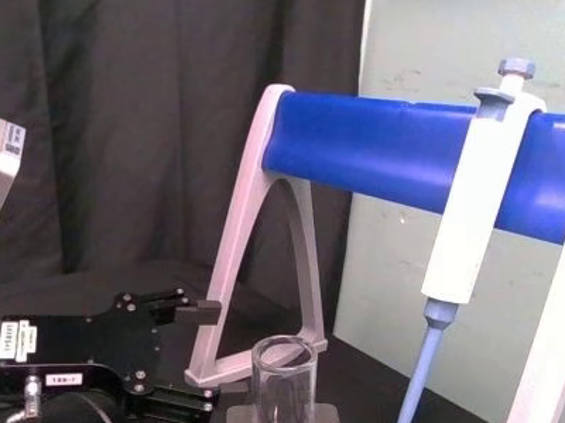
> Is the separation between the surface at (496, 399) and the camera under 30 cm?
no
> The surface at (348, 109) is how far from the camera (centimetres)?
43.1 cm.
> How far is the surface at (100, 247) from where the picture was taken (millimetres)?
About 811 mm from the camera.
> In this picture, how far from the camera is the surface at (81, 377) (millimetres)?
That's 324 mm.
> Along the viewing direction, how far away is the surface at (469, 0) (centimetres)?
About 80.3 cm.
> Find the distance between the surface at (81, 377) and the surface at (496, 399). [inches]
Somewhere around 27.9 in.
